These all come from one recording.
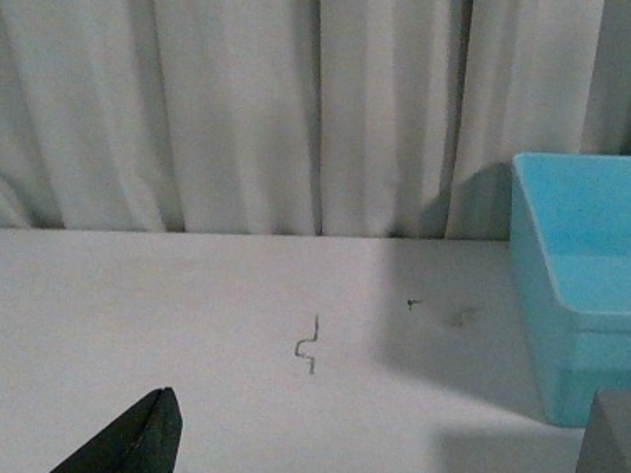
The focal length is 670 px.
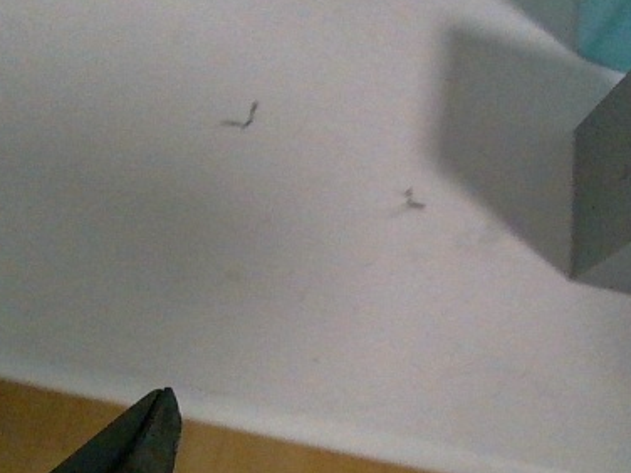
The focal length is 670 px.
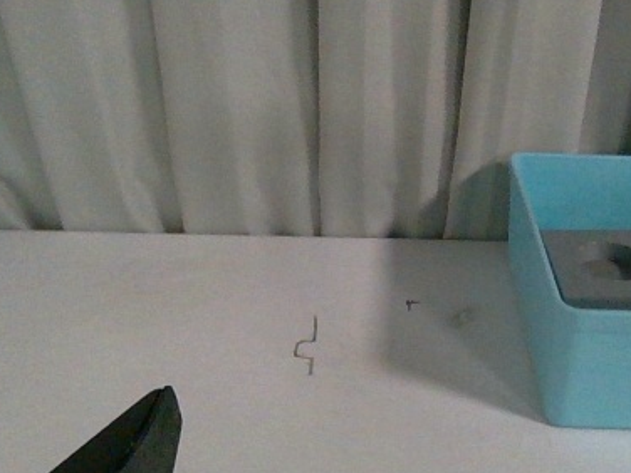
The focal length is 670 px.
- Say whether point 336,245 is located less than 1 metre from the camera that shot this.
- yes
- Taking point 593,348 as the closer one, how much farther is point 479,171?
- With point 593,348 set to zero depth, point 479,171 sits at 0.213 metres.
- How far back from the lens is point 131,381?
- The range from the camera to point 131,381 is 0.495 metres.
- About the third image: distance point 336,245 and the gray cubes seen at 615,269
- Taking depth into account, point 336,245 and the gray cubes seen at 615,269 are 0.263 metres apart.
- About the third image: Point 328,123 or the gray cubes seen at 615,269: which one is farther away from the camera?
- Of point 328,123 and the gray cubes seen at 615,269, the camera is farther from point 328,123.
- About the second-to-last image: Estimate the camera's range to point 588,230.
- Point 588,230 sits 0.306 metres from the camera.
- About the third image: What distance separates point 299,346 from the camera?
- The distance between the camera and point 299,346 comes out to 0.518 metres.
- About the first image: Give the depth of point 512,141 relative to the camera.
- From the lens, point 512,141 is about 0.573 metres away.
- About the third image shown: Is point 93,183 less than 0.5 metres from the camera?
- no
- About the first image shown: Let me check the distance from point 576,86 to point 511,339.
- Point 576,86 and point 511,339 sit about 0.219 metres from each other.
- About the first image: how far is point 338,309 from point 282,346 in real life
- Taking depth into account, point 282,346 and point 338,309 are 0.062 metres apart.
